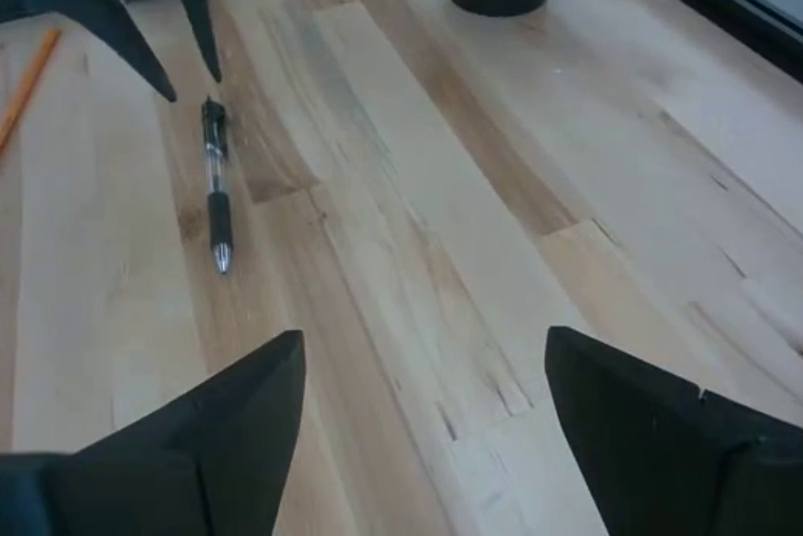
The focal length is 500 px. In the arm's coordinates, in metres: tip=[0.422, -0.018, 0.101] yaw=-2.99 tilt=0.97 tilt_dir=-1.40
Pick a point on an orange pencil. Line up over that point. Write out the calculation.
Orange pencil: pixel (13, 106)
Where the gripper would land: (416, 468)
Gap right in the picture ≈ -0.274 m
Gap up in the picture ≈ 0.241 m
Picture right, in the arm's axes = (cos(yaw), sin(yaw)) = (cos(-2.99), sin(-2.99)) = (-0.989, -0.151)
Picture up, in the arm's axes = (-sin(yaw), cos(yaw)) = (0.151, -0.989)
Move = gap right × picture right + gap up × picture up = -0.274 × (-0.989, -0.151) + 0.241 × (0.151, -0.989) = (0.307, -0.197) m
New position = tip + move = (0.422, -0.018) + (0.307, -0.197) = (0.729, -0.215) m
Distance to move = √(0.307² + (-0.197)²) = 0.365 m
Lined up to begin with (within 0.02 m)? 0.365 ≥ 0.02, so no
